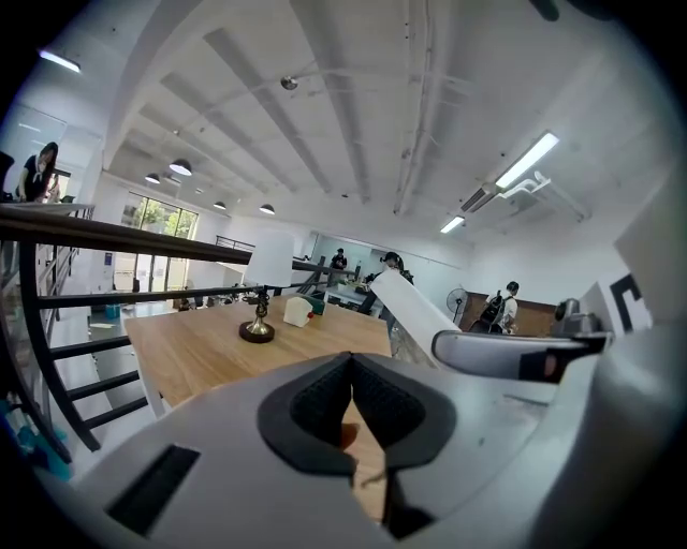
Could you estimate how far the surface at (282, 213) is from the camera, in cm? 563.7 centimetres
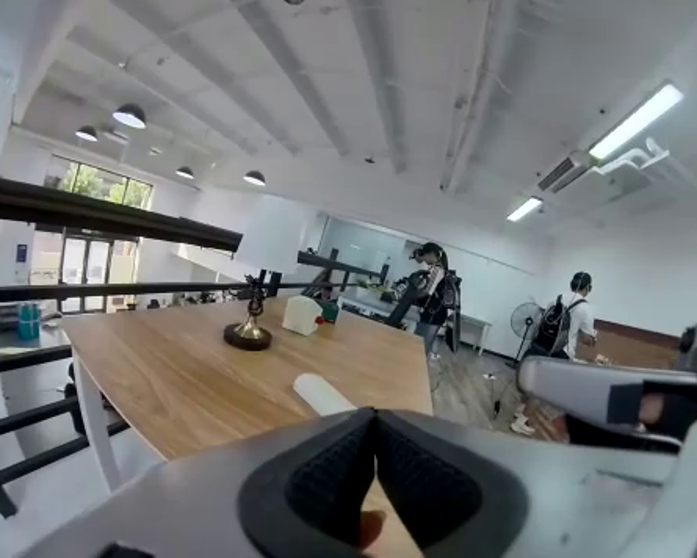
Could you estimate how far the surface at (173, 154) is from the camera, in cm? 532.6 centimetres
